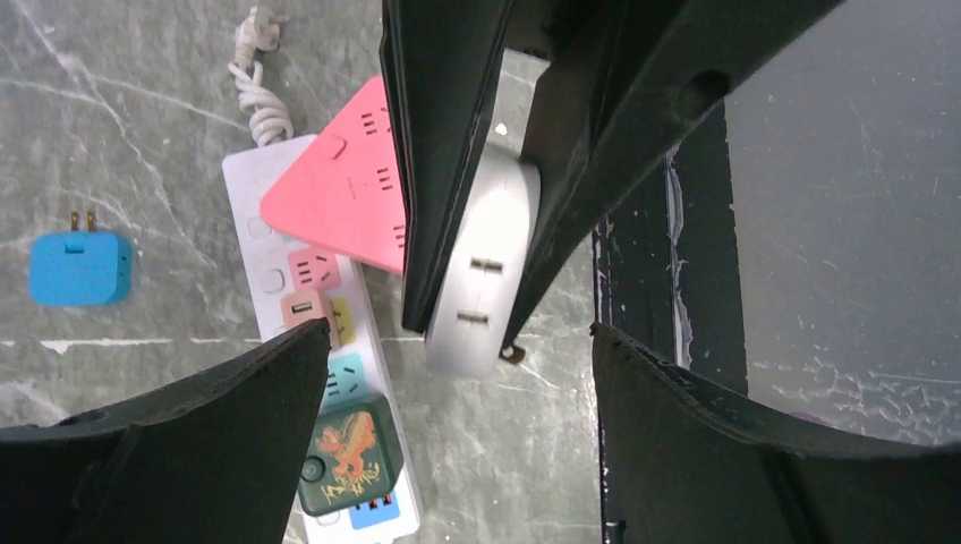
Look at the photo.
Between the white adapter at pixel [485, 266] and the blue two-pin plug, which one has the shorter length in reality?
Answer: white adapter
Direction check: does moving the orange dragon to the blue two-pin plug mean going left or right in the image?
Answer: left
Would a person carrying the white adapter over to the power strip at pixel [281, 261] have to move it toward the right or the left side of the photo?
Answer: left
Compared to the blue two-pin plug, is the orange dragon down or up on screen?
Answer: down
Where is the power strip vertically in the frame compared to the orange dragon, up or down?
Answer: up
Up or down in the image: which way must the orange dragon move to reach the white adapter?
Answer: up
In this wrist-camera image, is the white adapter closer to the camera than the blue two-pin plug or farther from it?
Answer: closer
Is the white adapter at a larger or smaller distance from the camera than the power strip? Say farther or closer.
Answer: closer
